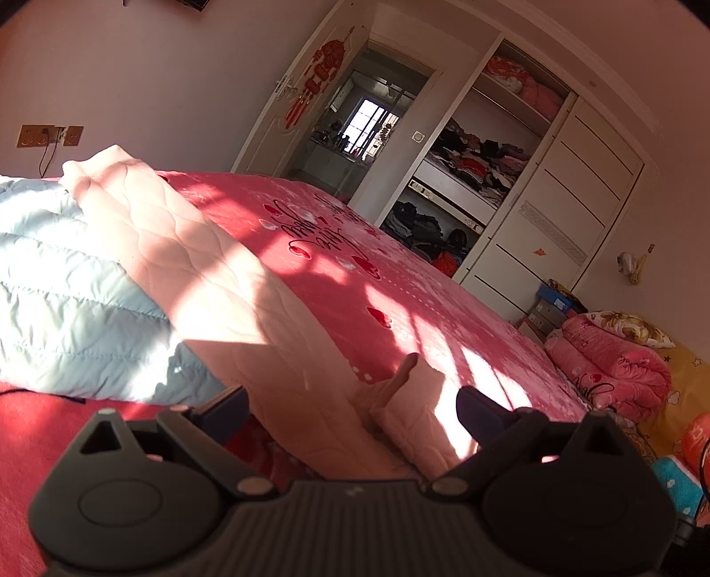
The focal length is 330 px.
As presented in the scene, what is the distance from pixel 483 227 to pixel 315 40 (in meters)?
1.841

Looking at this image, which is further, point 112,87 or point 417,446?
point 112,87

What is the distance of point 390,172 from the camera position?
7.776 feet

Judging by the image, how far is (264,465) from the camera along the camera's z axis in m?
0.204

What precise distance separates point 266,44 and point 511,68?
1.735 meters

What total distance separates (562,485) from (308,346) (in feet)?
0.741

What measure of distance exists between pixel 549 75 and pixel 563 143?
56.1 centimetres

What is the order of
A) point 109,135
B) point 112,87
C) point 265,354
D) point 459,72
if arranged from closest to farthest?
point 265,354
point 112,87
point 109,135
point 459,72

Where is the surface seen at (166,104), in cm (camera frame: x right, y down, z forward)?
(-90.9, -101.0, 118.6)

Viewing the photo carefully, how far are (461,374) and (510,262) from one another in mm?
1978

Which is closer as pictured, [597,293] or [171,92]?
[171,92]

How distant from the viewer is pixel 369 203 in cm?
245.5

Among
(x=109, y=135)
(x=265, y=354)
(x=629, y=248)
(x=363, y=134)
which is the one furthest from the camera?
(x=363, y=134)

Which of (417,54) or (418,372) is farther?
(417,54)

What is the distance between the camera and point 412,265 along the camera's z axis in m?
1.159

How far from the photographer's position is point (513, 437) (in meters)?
0.078

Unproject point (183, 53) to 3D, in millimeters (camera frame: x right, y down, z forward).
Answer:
(-793, -1202, 1030)

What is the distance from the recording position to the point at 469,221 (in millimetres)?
2223

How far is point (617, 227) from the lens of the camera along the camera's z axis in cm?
187.6

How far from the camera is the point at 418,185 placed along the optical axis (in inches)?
87.12

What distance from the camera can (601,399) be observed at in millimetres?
933

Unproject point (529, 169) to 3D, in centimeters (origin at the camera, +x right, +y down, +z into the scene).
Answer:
(126.0, -102.4, 197.6)

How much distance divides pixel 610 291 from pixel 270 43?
2.692 meters
